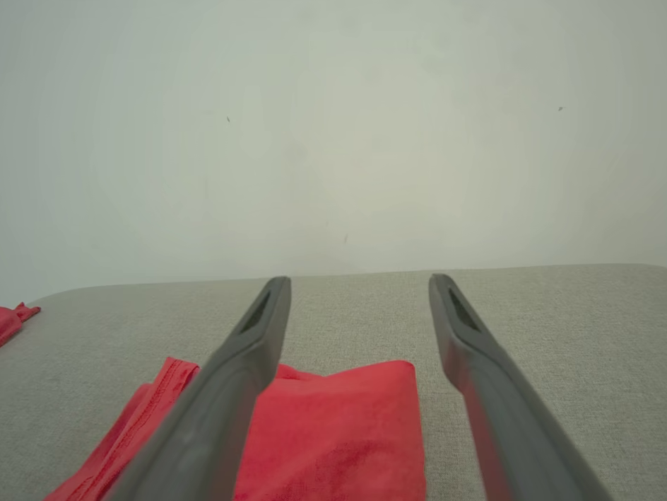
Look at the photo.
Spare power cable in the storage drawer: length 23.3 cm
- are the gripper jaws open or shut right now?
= open, fingers apart
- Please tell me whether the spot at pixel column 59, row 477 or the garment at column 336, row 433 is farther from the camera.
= spot at pixel column 59, row 477
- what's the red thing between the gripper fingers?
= It's a piece of red fabric, probably a garment.
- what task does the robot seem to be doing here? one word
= Folding
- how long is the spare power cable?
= The spare power cable is 23.3 cm long.
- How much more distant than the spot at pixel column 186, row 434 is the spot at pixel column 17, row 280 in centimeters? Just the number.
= 88.2
